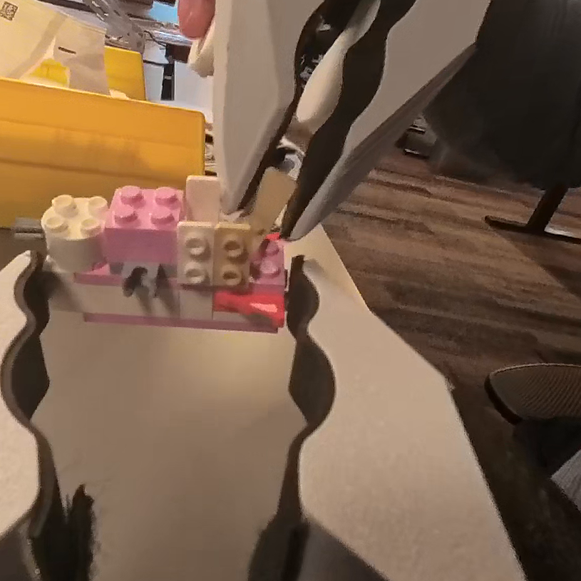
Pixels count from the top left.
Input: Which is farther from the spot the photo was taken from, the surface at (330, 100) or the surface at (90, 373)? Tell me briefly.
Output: Probably the surface at (90, 373).
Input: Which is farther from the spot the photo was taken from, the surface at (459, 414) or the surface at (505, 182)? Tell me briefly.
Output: Probably the surface at (505, 182).
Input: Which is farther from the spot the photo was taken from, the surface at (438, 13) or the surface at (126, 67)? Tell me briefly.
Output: Probably the surface at (126, 67).
